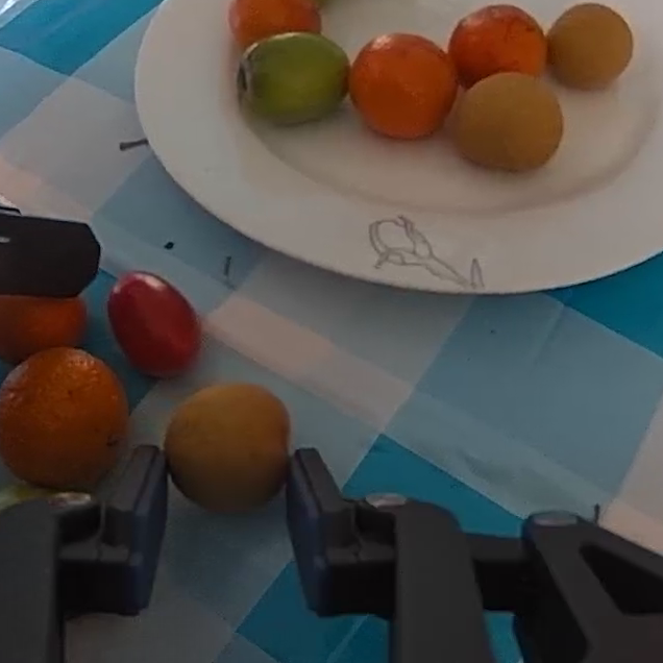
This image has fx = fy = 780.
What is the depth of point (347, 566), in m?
0.094
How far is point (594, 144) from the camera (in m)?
0.212
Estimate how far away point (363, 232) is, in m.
0.199
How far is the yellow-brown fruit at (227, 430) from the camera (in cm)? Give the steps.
Actual span ≈ 2.5 cm
Edge pixels: (227, 383), (227, 513)
Apparent span = 513 - 383 = 130 px
Distance from the camera = focal length · actual span / apparent span = 780 · 2.5 / 130 = 15.0 cm
